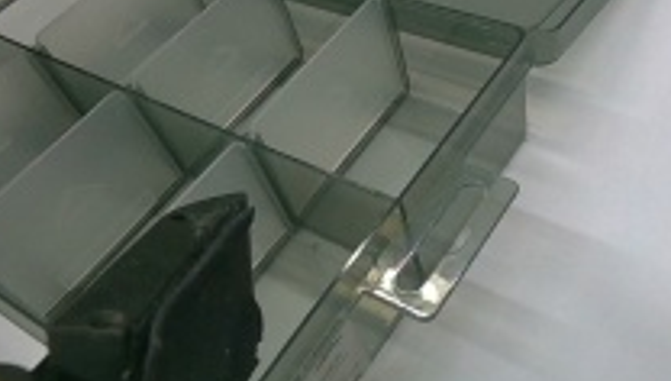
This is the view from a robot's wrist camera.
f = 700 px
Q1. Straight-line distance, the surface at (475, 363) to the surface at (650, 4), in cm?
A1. roughly 14.9 centimetres

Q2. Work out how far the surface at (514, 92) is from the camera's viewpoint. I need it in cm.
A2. roughly 18.7 centimetres

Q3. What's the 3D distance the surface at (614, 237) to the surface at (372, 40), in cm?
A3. roughly 9.3 centimetres

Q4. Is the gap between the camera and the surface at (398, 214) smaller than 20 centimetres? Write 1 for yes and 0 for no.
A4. 1

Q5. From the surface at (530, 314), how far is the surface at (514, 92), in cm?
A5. roughly 6.0 centimetres

